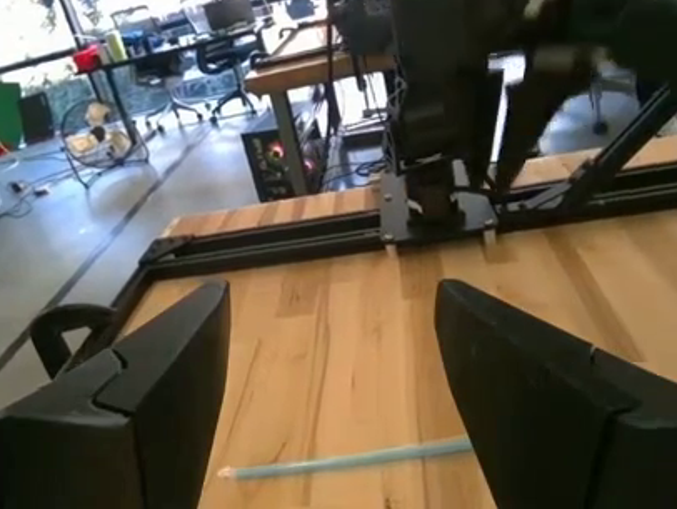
**Question:** Does the straw located at (346,461) lie on the left-hand or right-hand side of the gripper?
**Answer:** right

**Question:** Tell me whether the jaws would still fall short of the straw located at (346,461) once pushed 0.13 metres along their axis.
**Answer:** yep

